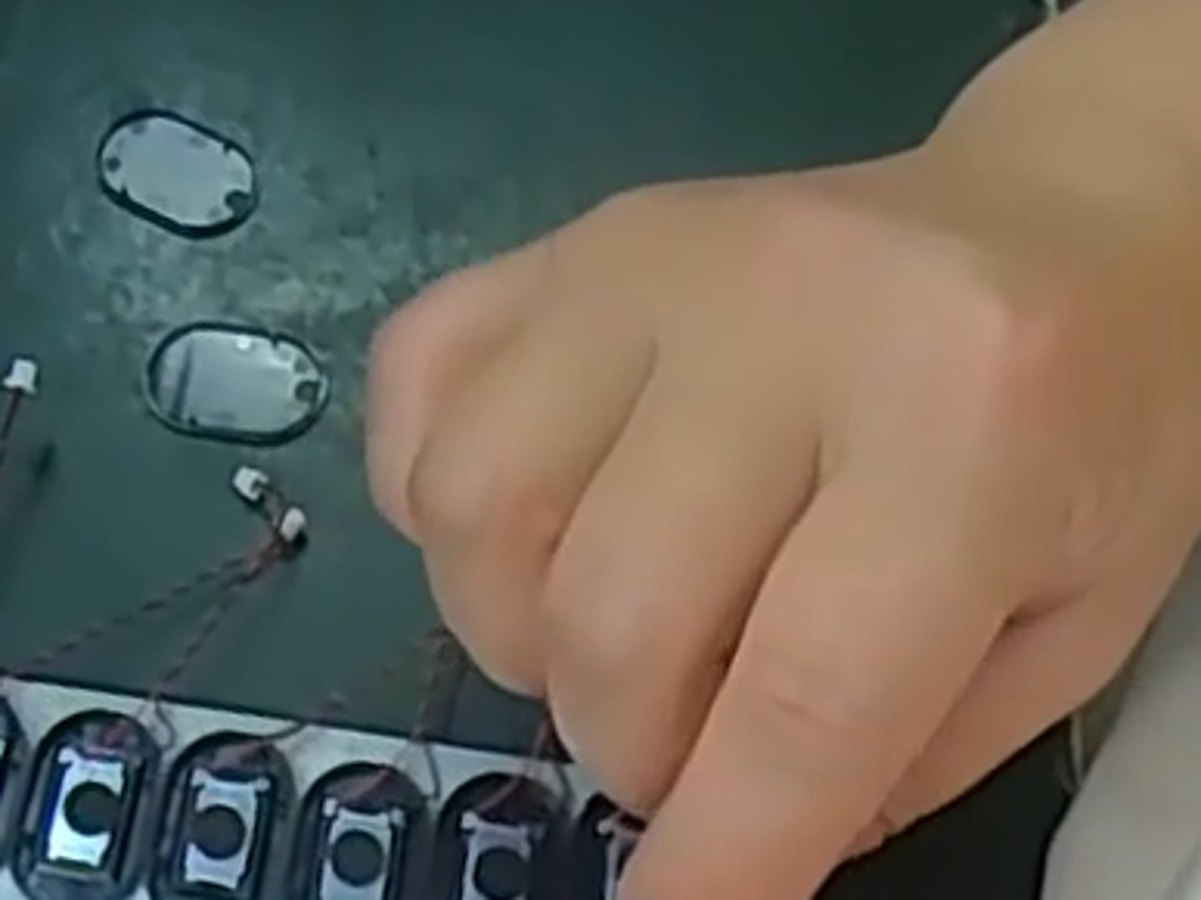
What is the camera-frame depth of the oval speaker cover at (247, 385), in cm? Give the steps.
Edge pixels: (145, 369), (327, 401)
Real span parallel to the image plane ~ 3.0 cm
Span in pixels = sqrt((327 - 145)**2 + (401 - 369)**2) = 185 px
Focal length ~ 1880 px
Distance from the camera = focal length * real span / span in pixels = 1880 * 3.0 / 185 = 30.5 cm
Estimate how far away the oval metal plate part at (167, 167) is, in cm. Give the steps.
Edge pixels: (103, 137), (252, 212)
Real span parallel to the image plane ~ 2.9 cm
Span in pixels = sqrt((252 - 103)**2 + (212 - 137)**2) = 167 px
Distance from the camera = focal length * real span / span in pixels = 1880 * 2.9 / 167 = 32.6 cm
